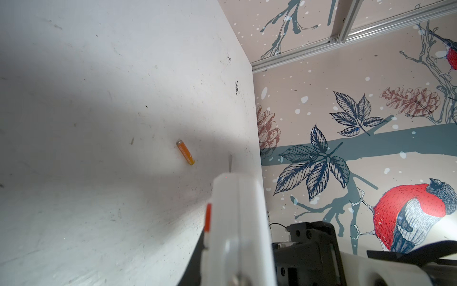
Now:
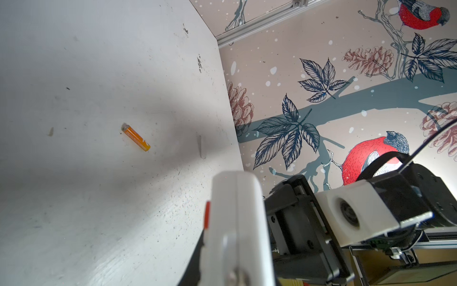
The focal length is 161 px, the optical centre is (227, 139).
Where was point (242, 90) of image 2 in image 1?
[270, 115]
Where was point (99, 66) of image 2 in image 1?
[167, 89]
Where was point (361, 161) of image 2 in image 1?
[397, 207]
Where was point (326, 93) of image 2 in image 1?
[360, 128]
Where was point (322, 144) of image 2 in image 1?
[351, 181]
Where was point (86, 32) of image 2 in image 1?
[162, 61]
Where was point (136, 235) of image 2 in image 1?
[174, 243]
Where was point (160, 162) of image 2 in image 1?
[199, 177]
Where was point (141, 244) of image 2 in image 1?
[177, 253]
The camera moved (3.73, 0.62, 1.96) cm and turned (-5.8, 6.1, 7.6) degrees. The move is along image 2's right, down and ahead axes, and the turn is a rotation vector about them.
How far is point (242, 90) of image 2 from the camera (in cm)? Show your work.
Match in image 1: (270, 115)
Lens distortion: small
Corrected for the turn = (270, 115) rotated by (5.8, -6.1, -7.6) degrees = (248, 94)
Disparity in x = 248 - 242 = 6 px, too small to triangulate
Depth ≈ 82.8 cm
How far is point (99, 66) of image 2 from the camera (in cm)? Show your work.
Match in image 1: (167, 89)
Lens distortion: small, but non-square pixels can throw off triangulation
Depth ≈ 20.3 cm
